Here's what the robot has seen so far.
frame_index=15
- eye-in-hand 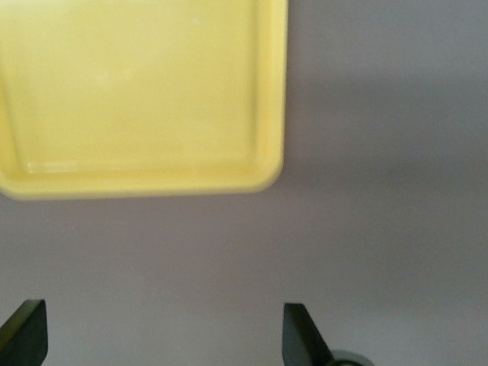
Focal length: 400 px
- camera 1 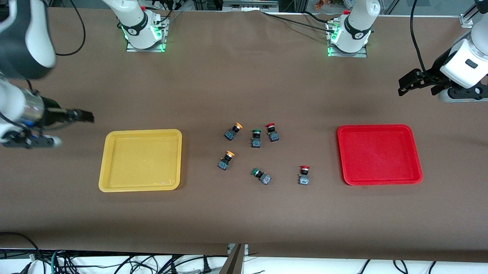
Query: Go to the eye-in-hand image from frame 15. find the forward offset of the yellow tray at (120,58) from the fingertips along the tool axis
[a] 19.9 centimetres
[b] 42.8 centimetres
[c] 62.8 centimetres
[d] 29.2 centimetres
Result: [d]
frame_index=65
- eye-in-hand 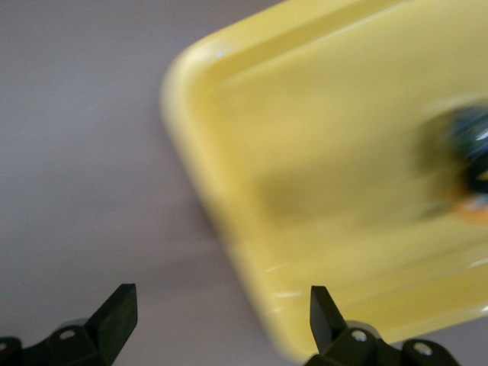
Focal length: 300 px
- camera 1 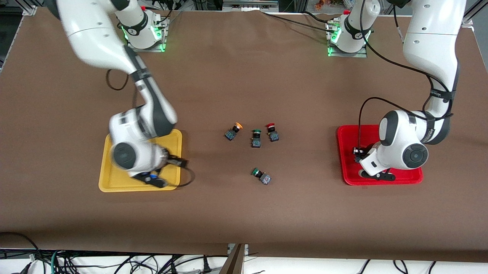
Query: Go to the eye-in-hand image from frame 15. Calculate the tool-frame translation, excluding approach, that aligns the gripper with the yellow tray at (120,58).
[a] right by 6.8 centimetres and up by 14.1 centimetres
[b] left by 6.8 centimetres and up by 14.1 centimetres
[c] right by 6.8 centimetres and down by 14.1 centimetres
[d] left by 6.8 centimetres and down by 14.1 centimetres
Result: [b]
